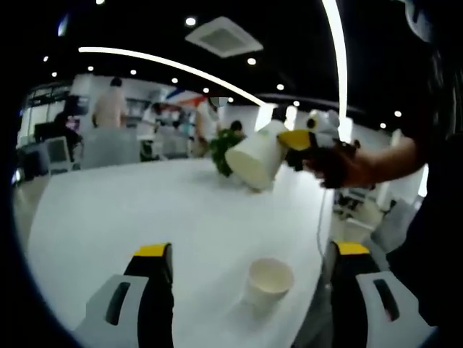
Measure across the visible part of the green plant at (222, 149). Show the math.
Physical size ≈ 23.7 cm
Opposite edges: (217, 169), (229, 129)
Apparent size = √((229 − 217)² + (169 − 129)²) = 42 px
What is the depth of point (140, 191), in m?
0.551
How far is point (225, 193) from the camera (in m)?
0.745
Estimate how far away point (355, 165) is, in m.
0.246
